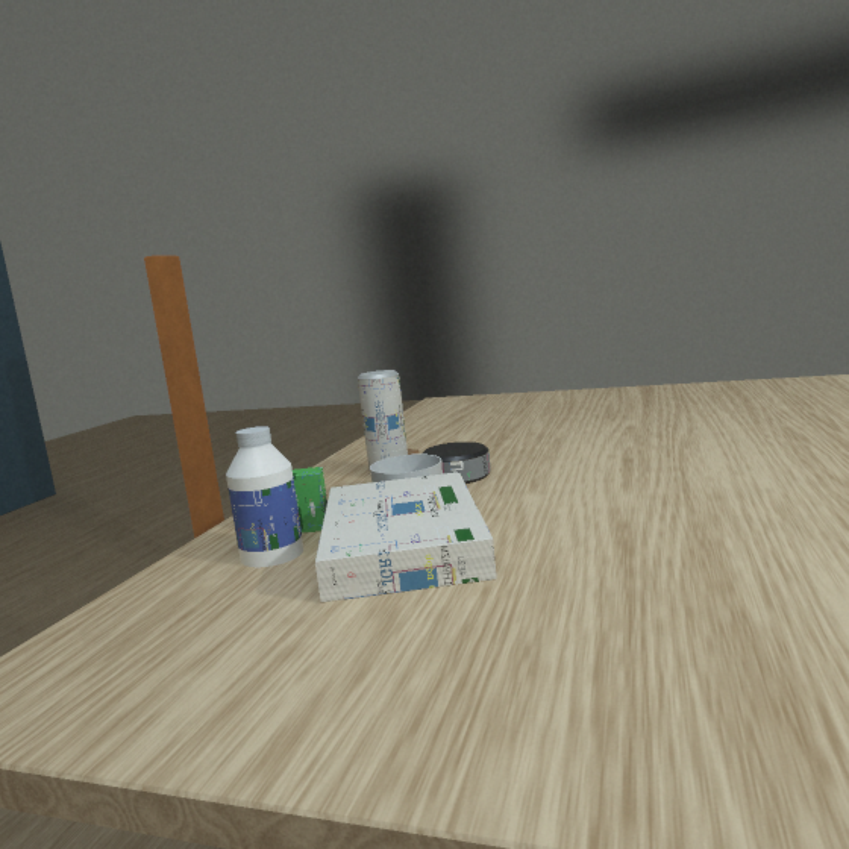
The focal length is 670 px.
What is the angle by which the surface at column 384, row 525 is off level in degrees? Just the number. 0
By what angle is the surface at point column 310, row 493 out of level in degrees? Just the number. 90
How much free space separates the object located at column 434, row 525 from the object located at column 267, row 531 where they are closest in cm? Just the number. 2.5
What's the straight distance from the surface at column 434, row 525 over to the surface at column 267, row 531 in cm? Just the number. 15.4
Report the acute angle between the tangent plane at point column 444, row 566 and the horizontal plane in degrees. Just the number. 90
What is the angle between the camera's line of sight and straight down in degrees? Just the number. 79
